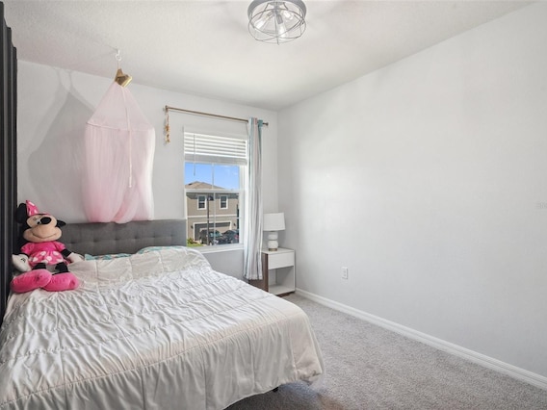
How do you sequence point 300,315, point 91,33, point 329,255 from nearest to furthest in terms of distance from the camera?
1. point 300,315
2. point 91,33
3. point 329,255

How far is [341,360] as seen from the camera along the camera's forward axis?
2.38 m

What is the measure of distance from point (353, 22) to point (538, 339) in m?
2.47

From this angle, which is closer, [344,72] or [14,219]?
[14,219]

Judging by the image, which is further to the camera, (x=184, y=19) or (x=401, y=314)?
(x=401, y=314)

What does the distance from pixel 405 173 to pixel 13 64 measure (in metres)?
3.27

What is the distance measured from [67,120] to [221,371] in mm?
2709

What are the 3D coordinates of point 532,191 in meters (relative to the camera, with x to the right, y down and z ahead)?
(1.71, -0.09, 2.10)

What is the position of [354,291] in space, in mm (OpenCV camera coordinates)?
(856, 912, 3286)

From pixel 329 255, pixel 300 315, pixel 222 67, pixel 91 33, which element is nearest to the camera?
pixel 300 315

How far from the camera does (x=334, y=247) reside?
138 inches

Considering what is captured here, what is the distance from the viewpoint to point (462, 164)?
7.97ft

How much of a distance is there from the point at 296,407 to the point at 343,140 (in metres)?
2.54

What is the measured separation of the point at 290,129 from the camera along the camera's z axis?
4104 mm

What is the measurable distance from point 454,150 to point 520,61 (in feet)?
2.25

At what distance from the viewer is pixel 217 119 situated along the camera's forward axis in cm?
377

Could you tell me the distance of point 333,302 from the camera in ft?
11.5

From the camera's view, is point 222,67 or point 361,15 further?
point 222,67

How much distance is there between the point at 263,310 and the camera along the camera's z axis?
183 cm

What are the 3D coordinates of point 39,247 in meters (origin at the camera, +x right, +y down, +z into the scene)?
(-1.87, 0.34, 2.39)

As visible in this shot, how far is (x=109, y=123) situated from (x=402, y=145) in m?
2.62

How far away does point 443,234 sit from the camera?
2.56m

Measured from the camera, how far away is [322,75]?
10.2 feet
